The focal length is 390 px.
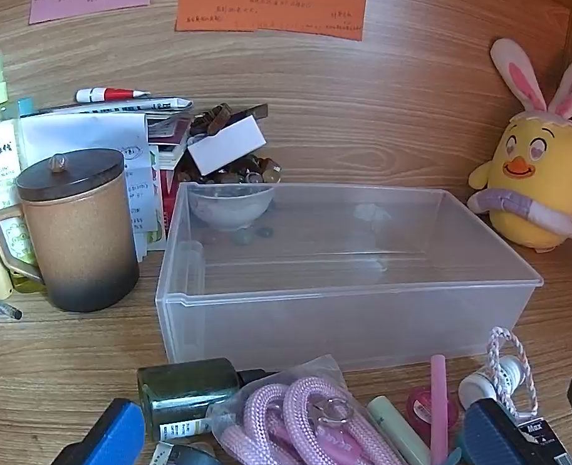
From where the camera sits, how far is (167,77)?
0.398 metres

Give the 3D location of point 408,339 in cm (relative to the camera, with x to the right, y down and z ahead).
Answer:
(8.1, 6.9, 23.9)

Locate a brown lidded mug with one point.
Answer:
[79, 232]

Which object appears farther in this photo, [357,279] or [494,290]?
[357,279]

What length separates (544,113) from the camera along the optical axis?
39.5 centimetres

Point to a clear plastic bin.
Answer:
[348, 321]

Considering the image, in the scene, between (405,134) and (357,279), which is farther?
(405,134)

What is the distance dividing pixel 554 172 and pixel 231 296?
38.8 cm

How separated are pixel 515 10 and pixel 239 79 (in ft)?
1.263

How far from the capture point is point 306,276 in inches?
13.53

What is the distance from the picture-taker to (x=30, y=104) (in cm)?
36.1

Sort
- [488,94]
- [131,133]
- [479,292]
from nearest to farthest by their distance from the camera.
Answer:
[479,292], [131,133], [488,94]

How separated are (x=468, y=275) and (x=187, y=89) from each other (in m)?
0.353

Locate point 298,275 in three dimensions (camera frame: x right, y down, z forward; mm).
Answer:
(11, 38, 345)

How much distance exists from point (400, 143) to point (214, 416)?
413 millimetres

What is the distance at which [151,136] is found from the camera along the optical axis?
1.064ft

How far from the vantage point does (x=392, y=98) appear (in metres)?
0.449

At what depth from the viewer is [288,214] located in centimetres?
35.9

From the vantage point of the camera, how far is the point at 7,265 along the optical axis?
0.868 ft

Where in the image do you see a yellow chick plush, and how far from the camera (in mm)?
(538, 183), 374 mm
